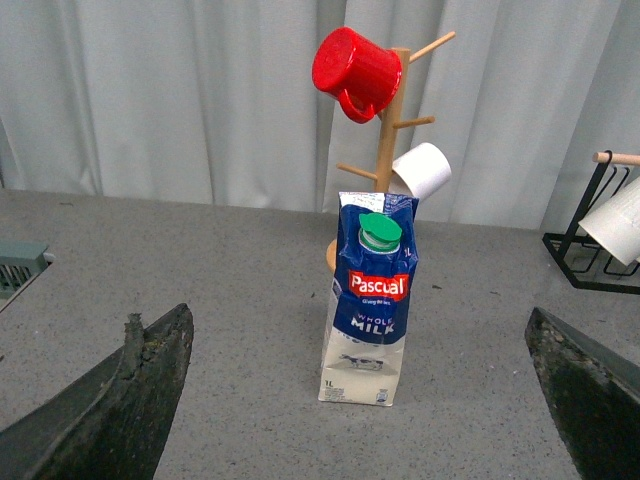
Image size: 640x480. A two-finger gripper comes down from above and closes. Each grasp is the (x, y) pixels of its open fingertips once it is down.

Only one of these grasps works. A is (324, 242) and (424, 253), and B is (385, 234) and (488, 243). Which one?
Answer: A

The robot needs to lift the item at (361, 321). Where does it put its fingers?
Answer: [[323, 246], [425, 256]]

